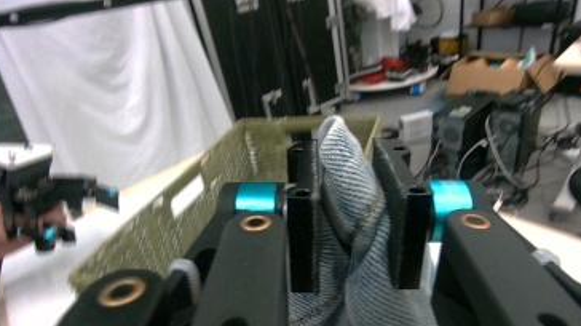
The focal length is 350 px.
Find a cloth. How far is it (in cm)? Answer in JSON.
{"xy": [114, 91], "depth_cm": 180.9}
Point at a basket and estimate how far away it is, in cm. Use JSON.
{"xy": [246, 159], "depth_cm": 65.4}
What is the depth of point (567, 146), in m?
1.785
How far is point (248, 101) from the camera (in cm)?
230.7
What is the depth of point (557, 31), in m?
2.408
